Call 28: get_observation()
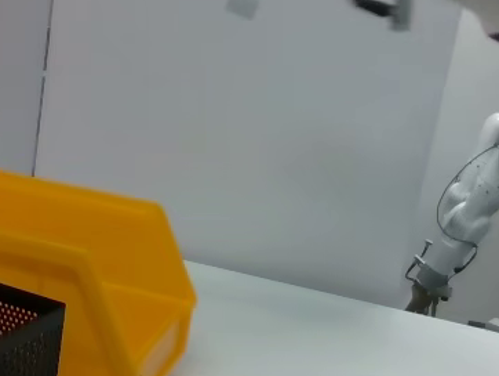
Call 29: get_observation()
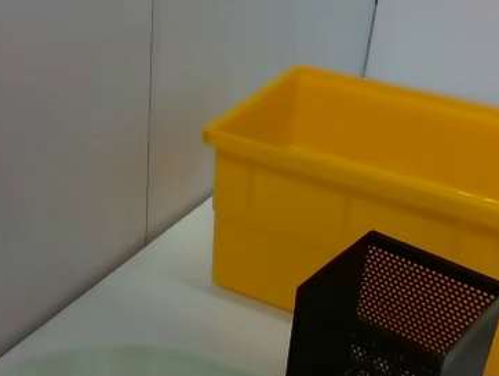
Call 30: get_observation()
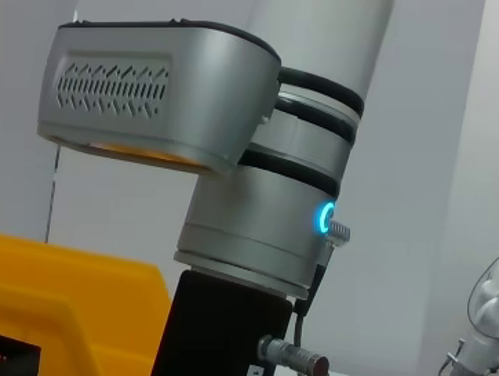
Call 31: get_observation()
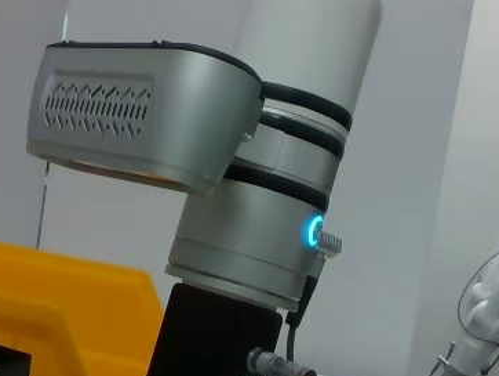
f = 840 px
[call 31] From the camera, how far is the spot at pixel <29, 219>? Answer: Maybe 85.6 cm.
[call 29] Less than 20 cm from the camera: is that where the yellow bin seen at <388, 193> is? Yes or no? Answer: No
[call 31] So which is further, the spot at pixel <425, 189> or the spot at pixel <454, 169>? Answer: The spot at pixel <454, 169>, by depth.
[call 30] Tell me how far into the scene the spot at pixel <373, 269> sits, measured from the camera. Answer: About 82.2 cm from the camera.
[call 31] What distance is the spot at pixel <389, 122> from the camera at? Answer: Approximately 81.5 cm.
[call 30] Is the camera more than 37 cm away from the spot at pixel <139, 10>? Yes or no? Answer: Yes
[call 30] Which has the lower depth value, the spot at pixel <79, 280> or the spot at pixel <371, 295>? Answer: It's the spot at pixel <79, 280>.
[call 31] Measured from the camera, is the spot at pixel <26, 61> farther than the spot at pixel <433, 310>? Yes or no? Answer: No
